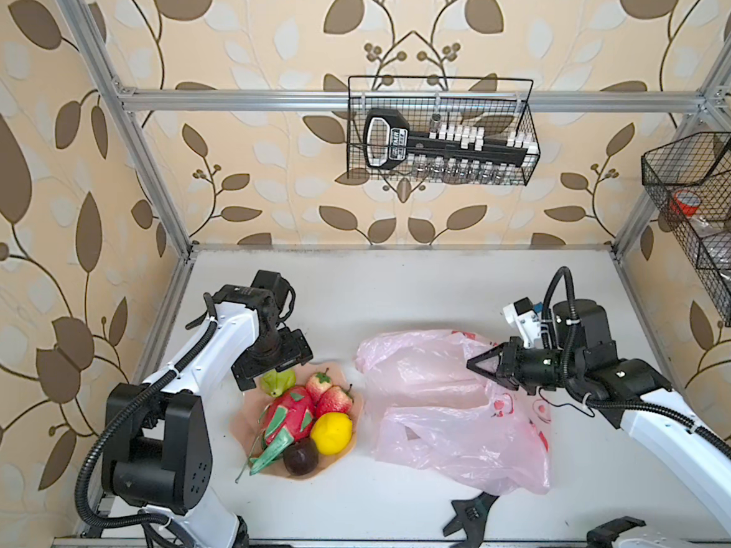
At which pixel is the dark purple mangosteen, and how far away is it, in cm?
(300, 457), 78.4 cm
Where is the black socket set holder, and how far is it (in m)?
(389, 142), 0.855 m
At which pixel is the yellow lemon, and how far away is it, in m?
(331, 433), 0.826 m
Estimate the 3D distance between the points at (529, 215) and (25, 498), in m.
1.183
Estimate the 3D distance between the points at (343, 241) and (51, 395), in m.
0.738
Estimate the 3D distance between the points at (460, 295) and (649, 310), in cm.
47.1
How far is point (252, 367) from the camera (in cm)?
79.0
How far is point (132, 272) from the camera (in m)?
1.036
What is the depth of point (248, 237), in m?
1.259
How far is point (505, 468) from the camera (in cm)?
79.1
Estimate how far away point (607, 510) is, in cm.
80.4
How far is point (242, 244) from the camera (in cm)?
126.4
